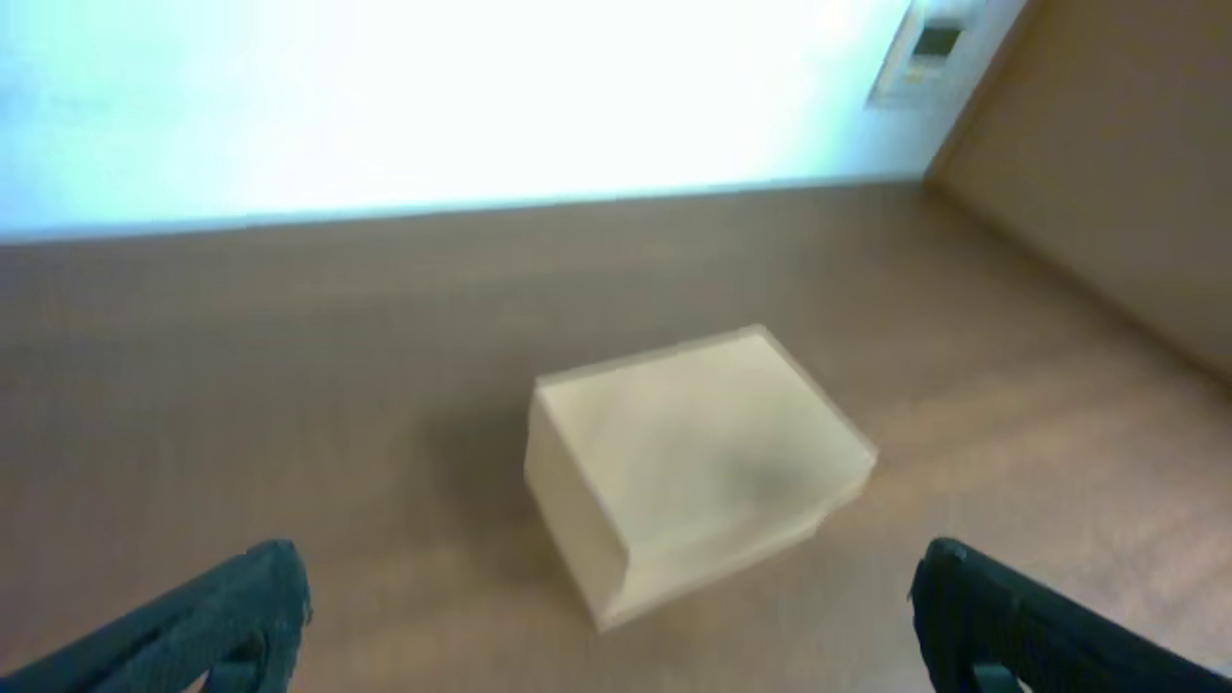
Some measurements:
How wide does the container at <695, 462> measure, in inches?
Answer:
8.7
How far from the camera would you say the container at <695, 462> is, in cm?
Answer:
39.1
